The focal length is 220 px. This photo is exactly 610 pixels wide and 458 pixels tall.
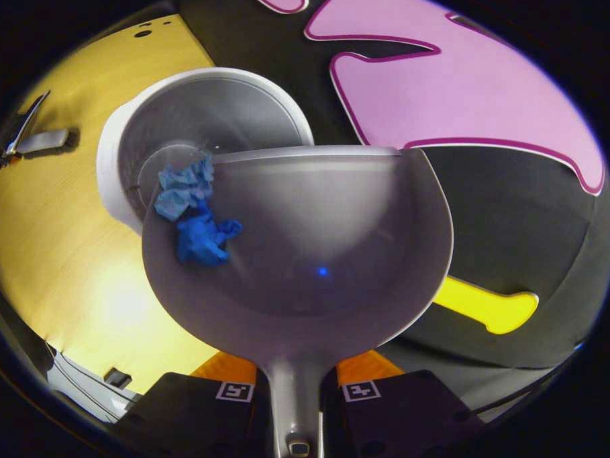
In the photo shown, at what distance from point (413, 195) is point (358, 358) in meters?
0.146

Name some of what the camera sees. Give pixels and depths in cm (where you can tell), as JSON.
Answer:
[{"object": "white brush", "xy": [39, 142]}, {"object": "white garbage bin", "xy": [121, 142]}, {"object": "desktop", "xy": [57, 256]}, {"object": "grey dustpan", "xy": [318, 256], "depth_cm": 17.0}]

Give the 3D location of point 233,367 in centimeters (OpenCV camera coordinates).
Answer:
(-3.4, 7.6, 8.0)

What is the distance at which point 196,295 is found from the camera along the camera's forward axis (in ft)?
0.415

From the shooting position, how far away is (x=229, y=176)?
170 mm

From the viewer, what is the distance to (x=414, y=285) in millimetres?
127

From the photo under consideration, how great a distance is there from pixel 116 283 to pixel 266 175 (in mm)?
523

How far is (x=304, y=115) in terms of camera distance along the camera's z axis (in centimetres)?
25.8

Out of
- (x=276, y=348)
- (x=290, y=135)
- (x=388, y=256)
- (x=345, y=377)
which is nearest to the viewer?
(x=345, y=377)

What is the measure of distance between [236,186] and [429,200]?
0.157 m

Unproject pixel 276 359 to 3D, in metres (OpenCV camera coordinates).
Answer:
(-0.014, 0.080, 0.095)

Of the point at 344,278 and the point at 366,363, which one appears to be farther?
the point at 344,278

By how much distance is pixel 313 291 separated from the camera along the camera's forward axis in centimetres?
16.0

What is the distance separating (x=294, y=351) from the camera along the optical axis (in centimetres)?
10.5

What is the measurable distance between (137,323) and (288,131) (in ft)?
1.961

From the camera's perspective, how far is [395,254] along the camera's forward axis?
159 mm

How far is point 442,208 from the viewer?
132mm

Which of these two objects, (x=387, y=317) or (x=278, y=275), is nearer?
(x=387, y=317)
